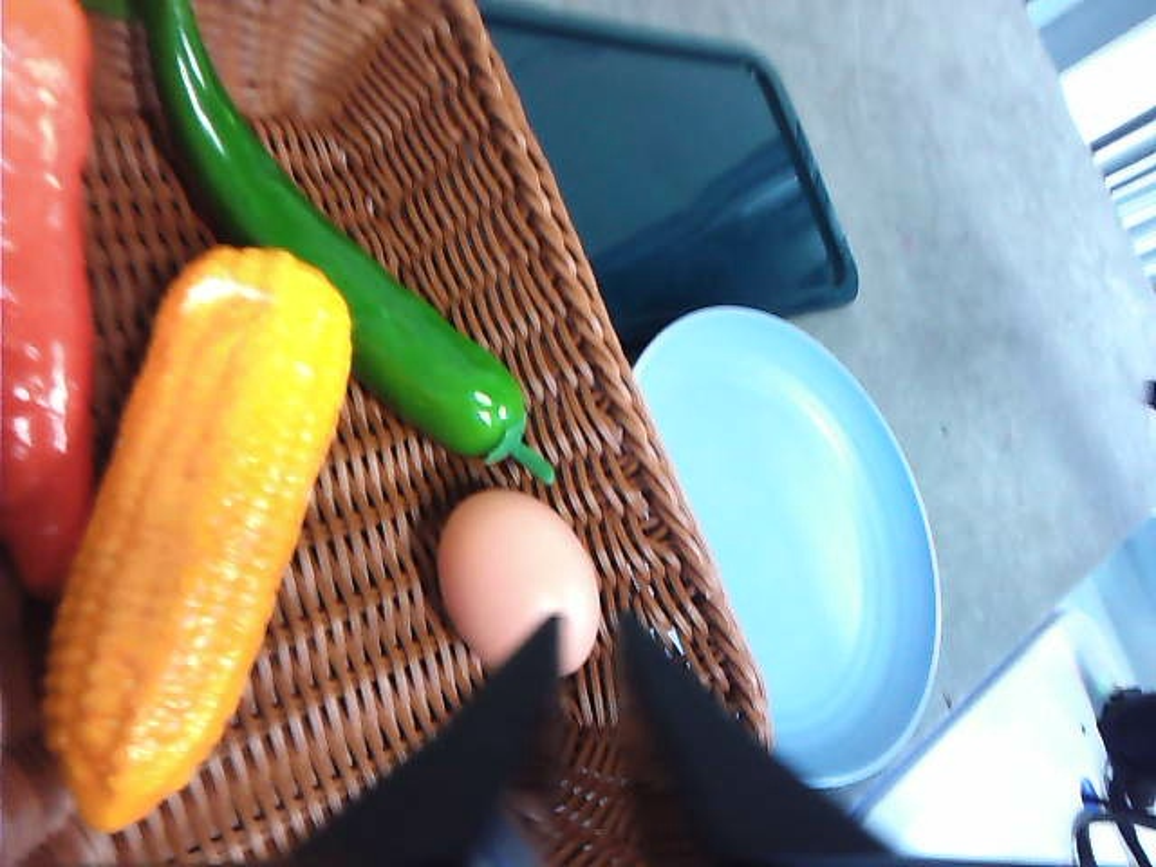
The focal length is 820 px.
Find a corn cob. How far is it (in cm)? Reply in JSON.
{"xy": [199, 524], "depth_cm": 17.7}
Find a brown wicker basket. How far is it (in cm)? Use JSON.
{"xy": [452, 217], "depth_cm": 27.6}
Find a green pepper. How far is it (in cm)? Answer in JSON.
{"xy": [362, 307], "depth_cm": 24.0}
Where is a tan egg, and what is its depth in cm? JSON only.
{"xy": [519, 578], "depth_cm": 23.1}
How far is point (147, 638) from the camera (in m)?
0.166
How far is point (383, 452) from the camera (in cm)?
25.7
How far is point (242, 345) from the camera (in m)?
0.195
